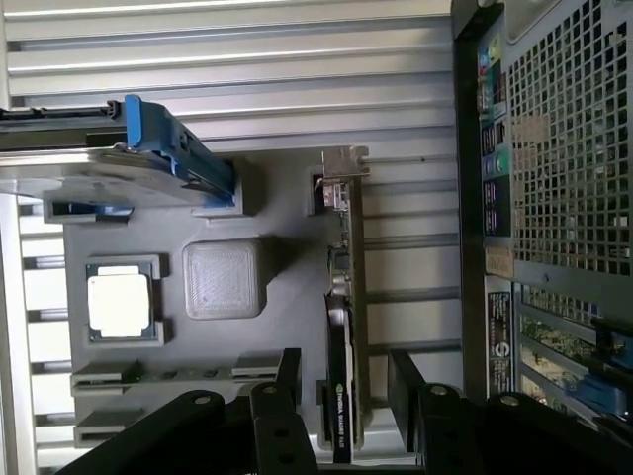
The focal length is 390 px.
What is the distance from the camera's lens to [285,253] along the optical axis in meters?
0.28

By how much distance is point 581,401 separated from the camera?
16.4 centimetres

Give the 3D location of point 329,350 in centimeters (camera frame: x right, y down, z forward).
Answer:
(0.7, 5.8, 20.8)

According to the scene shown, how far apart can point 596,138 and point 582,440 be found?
0.407 ft

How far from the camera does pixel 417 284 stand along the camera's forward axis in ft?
0.94

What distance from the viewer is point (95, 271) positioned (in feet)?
0.89

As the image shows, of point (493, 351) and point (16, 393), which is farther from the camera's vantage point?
point (16, 393)

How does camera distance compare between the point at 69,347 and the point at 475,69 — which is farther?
the point at 69,347

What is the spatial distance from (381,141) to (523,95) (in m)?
0.10

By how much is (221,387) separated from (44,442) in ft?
0.49

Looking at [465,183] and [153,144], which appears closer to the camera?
[153,144]

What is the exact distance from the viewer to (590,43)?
15.4cm

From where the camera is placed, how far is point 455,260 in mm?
285

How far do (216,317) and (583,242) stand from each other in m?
0.15

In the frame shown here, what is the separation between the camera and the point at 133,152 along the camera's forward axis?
135 mm

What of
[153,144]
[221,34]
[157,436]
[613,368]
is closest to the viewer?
[157,436]

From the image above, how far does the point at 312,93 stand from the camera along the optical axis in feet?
0.94

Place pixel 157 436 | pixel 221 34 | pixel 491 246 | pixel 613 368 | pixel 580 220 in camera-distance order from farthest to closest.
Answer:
pixel 221 34
pixel 491 246
pixel 580 220
pixel 613 368
pixel 157 436

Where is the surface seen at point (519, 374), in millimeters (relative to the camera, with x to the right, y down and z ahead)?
(138, 90, 262)

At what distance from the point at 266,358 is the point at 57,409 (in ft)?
0.55

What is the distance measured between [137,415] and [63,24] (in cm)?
29.3

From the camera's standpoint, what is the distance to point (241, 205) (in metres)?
0.24

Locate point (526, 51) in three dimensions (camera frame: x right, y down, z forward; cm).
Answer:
(11.0, -9.9, 20.1)
